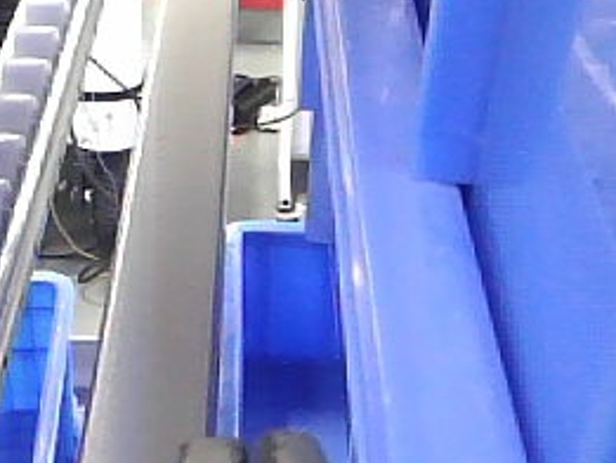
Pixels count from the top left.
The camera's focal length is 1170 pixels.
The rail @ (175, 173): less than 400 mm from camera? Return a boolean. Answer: false
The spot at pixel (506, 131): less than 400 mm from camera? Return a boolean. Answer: true
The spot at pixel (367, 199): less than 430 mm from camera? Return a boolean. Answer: true
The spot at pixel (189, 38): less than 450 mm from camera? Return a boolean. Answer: false
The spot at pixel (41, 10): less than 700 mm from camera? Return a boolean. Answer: true
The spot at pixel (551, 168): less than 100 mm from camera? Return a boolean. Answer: false
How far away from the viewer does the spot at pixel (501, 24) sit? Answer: Roughly 189 mm from the viewpoint.
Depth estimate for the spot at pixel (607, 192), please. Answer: Its depth is about 194 mm.
